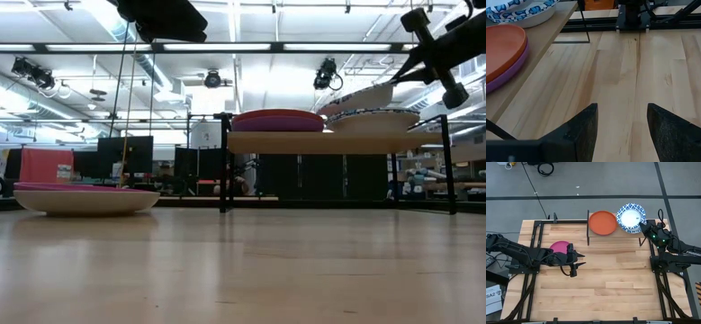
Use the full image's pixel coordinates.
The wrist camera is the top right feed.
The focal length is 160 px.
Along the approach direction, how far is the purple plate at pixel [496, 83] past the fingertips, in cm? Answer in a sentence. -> In the pointing direction, the distance still to close between the jaws and the purple plate at pixel [496, 83] is 12.7 centimeters.
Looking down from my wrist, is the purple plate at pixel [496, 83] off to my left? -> yes
